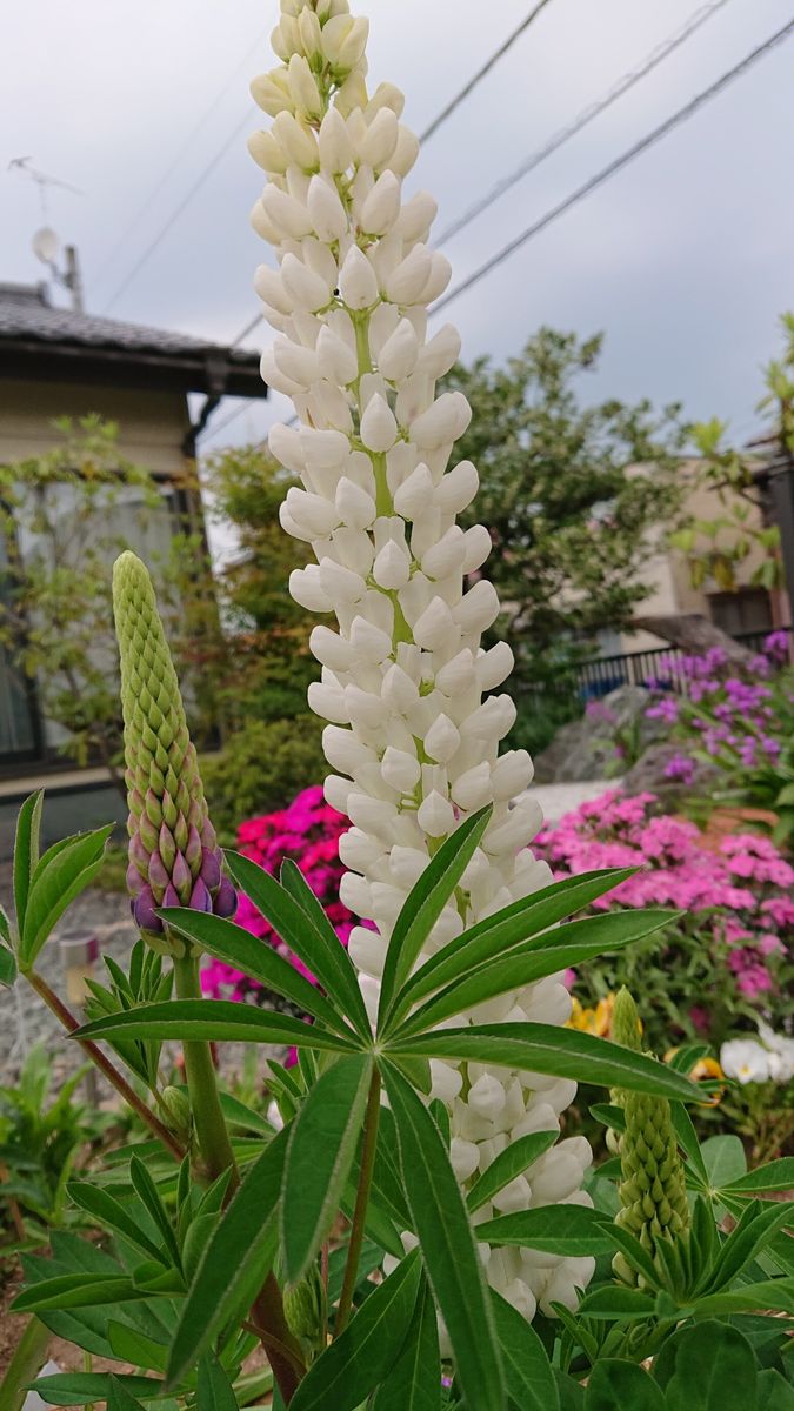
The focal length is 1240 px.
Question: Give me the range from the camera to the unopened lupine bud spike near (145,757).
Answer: roughly 38.8 centimeters

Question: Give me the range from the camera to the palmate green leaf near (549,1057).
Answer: roughly 35.3 centimeters

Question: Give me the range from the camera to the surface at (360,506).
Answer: roughly 40.7 centimeters

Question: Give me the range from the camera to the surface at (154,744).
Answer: roughly 38.8 centimeters

